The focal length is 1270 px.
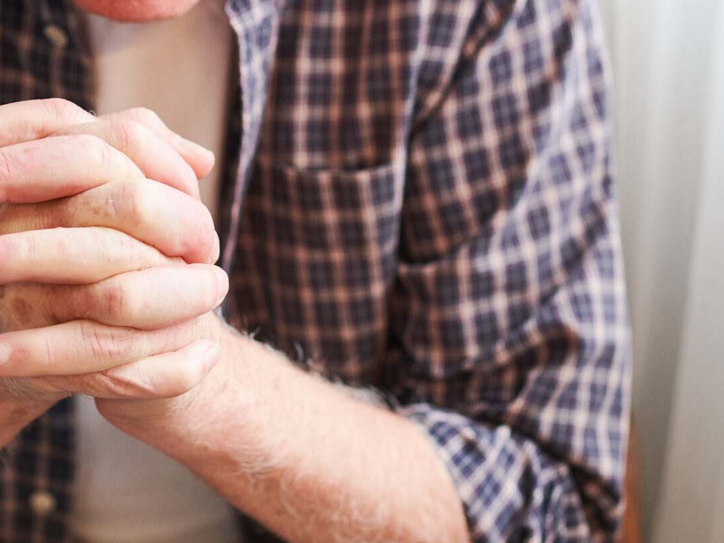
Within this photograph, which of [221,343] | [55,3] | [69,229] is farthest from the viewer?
[55,3]

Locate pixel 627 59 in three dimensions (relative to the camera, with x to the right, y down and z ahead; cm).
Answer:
(29, -23, 146)

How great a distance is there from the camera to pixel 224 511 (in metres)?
1.16

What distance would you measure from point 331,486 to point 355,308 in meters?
0.22

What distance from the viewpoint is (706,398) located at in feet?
4.27

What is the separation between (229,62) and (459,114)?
0.64ft

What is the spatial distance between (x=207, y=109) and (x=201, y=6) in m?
0.08

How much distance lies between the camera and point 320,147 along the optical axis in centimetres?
107

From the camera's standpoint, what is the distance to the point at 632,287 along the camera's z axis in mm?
1497

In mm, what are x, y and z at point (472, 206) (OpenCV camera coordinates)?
(90, -53, 1065)

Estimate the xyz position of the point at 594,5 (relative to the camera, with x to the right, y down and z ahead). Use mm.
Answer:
(198, -230, 1134)

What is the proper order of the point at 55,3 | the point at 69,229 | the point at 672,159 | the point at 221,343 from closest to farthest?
the point at 69,229 → the point at 221,343 → the point at 55,3 → the point at 672,159

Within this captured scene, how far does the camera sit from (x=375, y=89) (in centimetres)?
106

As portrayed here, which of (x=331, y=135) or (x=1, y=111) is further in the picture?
(x=331, y=135)

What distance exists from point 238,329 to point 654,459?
2.13ft

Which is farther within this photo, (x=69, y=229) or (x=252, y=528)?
(x=252, y=528)

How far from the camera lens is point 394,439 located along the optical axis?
97 cm

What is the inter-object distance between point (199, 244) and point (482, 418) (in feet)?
1.32

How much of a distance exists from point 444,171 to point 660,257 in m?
0.46

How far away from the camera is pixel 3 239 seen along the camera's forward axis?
0.67 m

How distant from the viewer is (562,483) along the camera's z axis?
103cm

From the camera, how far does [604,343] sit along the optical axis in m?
1.05

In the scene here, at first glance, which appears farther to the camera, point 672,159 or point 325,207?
point 672,159
